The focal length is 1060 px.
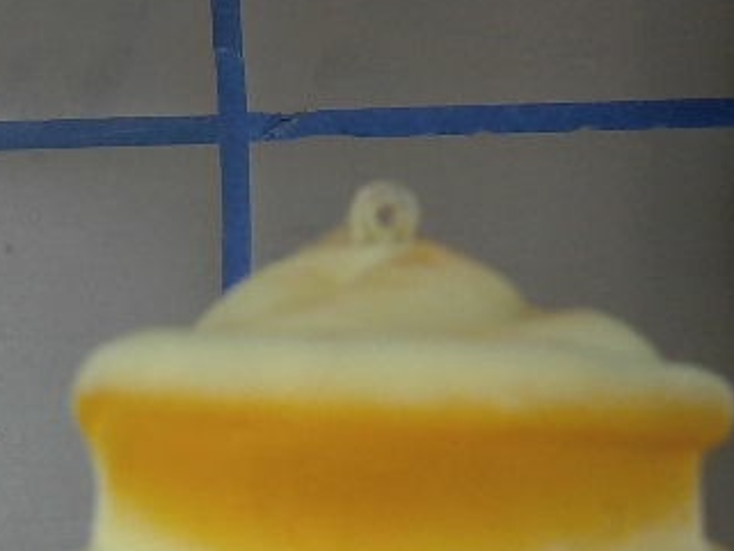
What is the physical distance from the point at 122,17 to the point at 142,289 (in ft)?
0.310

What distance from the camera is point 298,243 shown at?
1.237ft

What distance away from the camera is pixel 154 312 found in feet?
1.241

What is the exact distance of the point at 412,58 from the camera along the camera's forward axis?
0.369m

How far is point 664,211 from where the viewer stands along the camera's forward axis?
14.98 inches

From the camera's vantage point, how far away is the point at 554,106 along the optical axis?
374 mm

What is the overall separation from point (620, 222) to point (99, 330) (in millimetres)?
189

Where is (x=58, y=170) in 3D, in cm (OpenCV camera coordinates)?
(-10.8, -3.7, 37.0)

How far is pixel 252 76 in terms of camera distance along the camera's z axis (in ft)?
1.207

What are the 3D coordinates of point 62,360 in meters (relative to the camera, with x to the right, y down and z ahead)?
(-0.110, 0.031, 0.379)

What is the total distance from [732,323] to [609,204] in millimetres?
62

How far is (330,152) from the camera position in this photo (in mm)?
373

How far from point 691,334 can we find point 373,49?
0.152 metres

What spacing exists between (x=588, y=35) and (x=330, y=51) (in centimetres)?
8.8

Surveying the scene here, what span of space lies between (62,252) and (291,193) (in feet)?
0.276

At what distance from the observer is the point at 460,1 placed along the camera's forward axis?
1.205ft

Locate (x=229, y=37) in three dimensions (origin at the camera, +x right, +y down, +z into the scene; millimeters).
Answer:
(-47, -82, 366)

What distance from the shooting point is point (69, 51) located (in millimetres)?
364
